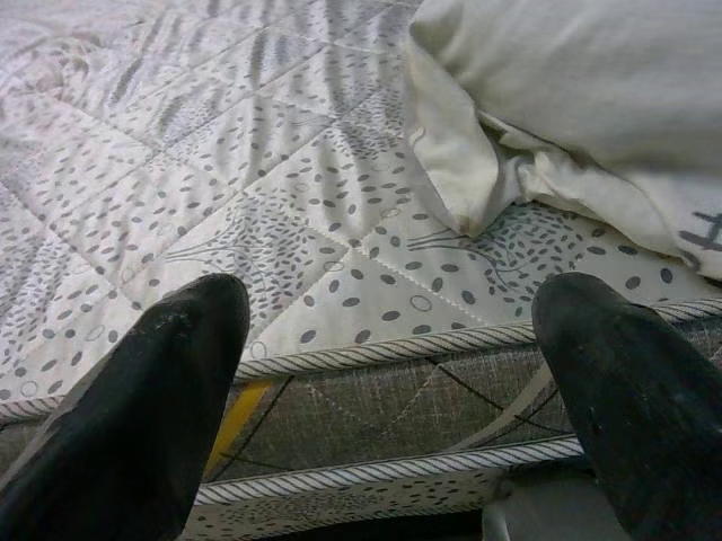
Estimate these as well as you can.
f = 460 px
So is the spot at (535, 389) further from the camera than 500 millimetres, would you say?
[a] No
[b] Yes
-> a
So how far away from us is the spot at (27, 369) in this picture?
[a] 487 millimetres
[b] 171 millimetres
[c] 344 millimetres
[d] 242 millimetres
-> d
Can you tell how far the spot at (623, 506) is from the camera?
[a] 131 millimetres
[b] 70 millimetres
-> b
